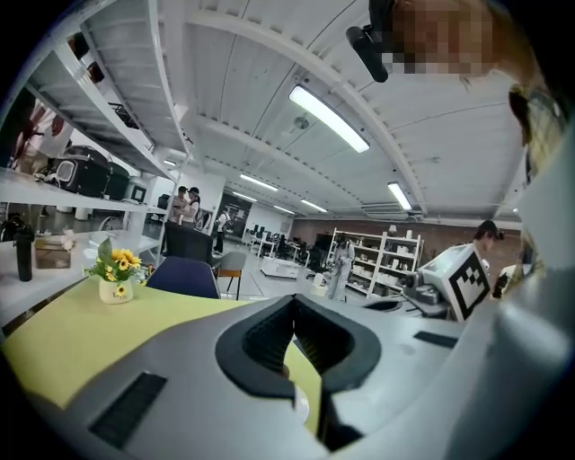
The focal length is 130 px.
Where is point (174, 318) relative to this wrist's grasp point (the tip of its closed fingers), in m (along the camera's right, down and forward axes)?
(-0.388, 0.245, 0.210)

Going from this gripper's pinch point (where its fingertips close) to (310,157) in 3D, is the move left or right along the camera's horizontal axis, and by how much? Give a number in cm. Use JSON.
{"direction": "right", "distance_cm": 45.3}

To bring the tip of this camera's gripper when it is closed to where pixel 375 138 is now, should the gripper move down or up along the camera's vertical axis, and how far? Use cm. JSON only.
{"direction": "up", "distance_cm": 140.4}

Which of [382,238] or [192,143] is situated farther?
[382,238]

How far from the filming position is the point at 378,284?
332.8cm

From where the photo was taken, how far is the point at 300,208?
16.612ft

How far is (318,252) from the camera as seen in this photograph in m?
4.619

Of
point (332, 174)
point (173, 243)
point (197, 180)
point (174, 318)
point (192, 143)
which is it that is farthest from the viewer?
point (197, 180)

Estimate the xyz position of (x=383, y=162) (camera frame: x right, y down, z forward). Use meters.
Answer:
(1.747, -1.245, 2.092)

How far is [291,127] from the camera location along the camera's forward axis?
6.625 feet

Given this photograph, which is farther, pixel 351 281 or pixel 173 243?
pixel 351 281

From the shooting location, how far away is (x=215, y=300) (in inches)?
20.86

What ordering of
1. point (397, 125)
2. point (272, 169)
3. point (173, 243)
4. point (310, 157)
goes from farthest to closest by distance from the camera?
1. point (272, 169)
2. point (310, 157)
3. point (397, 125)
4. point (173, 243)

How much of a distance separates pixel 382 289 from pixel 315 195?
3646mm

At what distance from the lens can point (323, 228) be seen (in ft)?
17.426

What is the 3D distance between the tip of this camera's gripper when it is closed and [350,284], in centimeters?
470.5

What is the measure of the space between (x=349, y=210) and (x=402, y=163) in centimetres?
311.9

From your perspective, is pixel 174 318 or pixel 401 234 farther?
pixel 401 234

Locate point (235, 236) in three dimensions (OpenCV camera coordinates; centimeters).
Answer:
(-198.1, 29.8, 481.5)

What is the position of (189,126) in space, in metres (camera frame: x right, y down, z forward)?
(-2.085, -2.135, 2.032)

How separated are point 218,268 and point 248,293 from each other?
3.336 ft

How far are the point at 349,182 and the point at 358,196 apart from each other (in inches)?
31.27

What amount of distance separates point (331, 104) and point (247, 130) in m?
1.720

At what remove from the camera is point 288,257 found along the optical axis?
495.2 cm

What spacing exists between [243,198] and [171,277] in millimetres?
4633

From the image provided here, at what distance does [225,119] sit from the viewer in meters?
2.035

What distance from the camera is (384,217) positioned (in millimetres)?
3882
